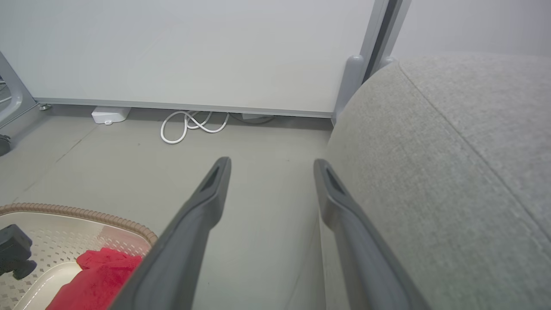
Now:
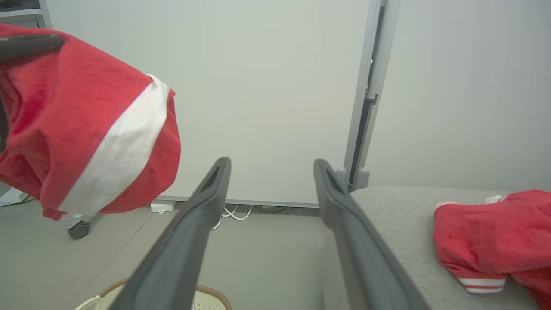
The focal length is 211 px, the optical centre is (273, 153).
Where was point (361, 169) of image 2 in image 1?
[385, 59]
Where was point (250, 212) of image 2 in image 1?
[226, 122]
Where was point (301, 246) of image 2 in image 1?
[290, 164]
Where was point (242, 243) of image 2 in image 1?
[213, 160]
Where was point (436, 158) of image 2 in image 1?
[497, 46]
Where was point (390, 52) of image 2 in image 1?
out of view
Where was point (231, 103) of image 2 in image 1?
out of view
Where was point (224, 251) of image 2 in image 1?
[188, 170]
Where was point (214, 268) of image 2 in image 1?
[172, 191]
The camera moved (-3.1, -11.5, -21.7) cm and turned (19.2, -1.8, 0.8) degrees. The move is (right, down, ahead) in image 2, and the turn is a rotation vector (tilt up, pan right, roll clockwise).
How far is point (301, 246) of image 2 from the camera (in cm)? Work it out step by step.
In image 1: (290, 164)
Lens distortion: small
With the camera's turn undone = (290, 164) rotated by (-19.2, 1.8, -0.8) degrees = (299, 239)
Parallax in y = 239 - 246 = -7 px, too small to triangulate
Estimated depth ≈ 73.4 cm
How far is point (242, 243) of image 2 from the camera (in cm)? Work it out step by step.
In image 1: (213, 160)
Lens distortion: small
With the camera's turn undone = (213, 160) rotated by (-19.2, 1.8, -0.8) degrees = (217, 235)
Parallax in x = 217 - 242 = -25 px
Pixels from centre = 217 - 273 = -56 px
Depth = (focal length * move right - pixels from centre * move ahead) / parallax = (211 * (-3.1) - (-56) * (-21.7)) / (-25) = (-654.1 - 1215.2) / (-25) = -1869.3 / (-25) = 74.8 cm
